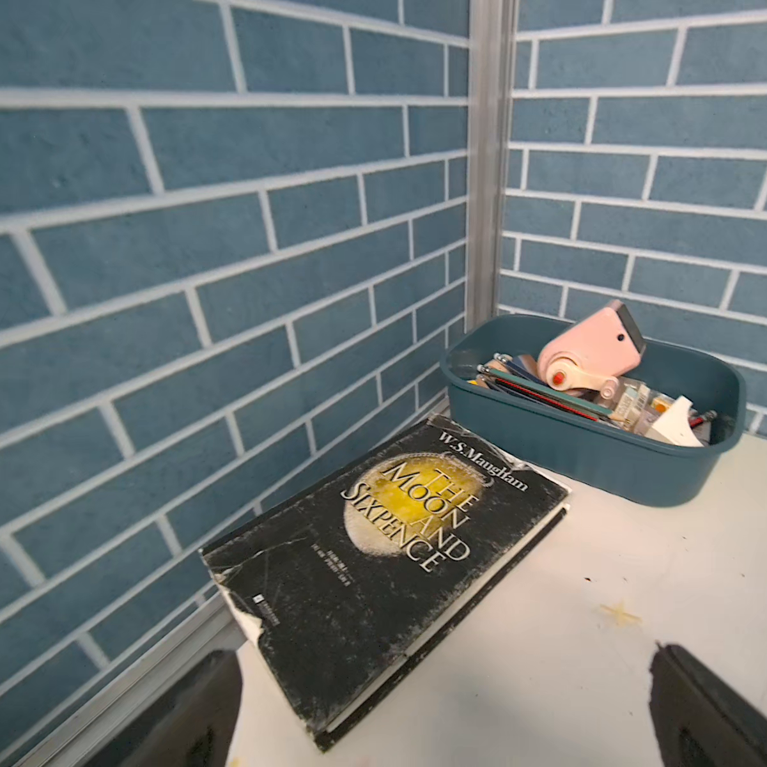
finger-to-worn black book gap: 18.8 cm.
